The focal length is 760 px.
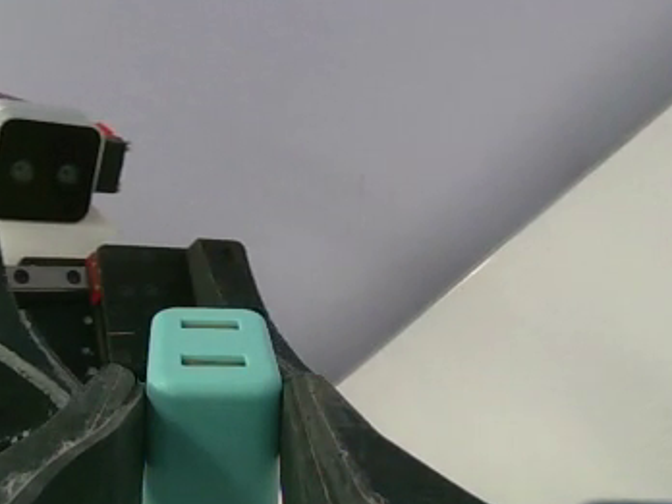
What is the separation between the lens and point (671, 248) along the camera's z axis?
1.970ft

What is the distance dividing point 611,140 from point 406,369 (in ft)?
1.000

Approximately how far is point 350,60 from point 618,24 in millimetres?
253

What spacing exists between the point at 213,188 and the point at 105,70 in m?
0.138

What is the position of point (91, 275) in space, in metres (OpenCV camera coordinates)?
(-0.092, 0.009, 0.277)

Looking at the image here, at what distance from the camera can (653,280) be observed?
1.929ft

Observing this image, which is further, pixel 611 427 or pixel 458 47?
pixel 458 47

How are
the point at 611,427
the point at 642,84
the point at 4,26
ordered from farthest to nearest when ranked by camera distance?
the point at 642,84, the point at 4,26, the point at 611,427

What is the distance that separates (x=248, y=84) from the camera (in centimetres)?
64.9

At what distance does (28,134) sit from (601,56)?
1.977 ft

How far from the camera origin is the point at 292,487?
85 mm

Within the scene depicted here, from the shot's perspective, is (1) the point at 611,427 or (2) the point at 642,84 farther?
(2) the point at 642,84

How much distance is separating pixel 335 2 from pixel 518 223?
288 mm

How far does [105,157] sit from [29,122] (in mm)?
34

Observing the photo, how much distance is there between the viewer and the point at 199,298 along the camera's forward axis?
0.934 feet

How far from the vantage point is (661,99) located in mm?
778

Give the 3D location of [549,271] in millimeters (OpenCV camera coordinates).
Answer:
(176, 17, 664)

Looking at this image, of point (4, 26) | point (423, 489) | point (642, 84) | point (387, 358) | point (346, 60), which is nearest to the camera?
point (423, 489)

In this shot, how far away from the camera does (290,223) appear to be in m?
0.710

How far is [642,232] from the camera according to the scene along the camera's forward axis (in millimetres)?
630

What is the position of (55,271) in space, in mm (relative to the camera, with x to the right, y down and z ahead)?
(-105, 7, 274)

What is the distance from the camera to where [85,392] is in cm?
12.0
